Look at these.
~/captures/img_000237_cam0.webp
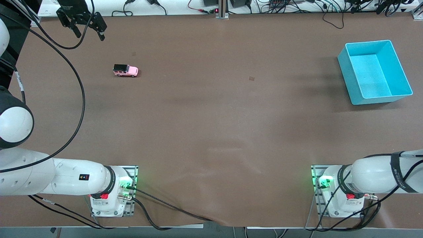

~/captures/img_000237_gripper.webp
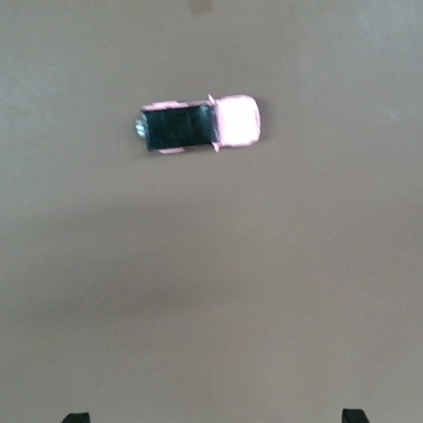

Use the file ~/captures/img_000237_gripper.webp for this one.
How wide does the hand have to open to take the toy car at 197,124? 0.046 m
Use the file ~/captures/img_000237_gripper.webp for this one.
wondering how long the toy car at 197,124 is 0.138 m
